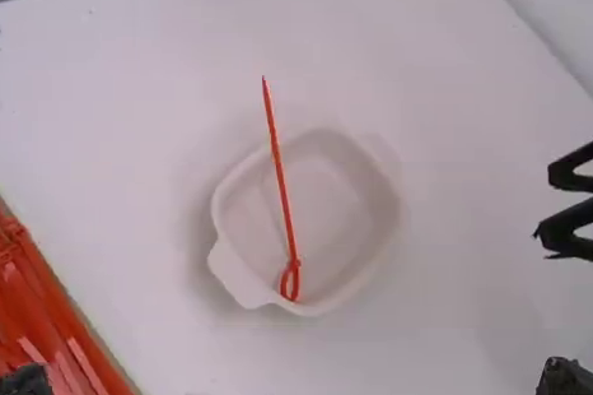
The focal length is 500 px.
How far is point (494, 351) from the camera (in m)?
0.515
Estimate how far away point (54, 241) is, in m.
0.376
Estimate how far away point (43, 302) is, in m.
0.347
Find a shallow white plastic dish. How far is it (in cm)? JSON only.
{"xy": [346, 201], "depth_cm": 51.3}
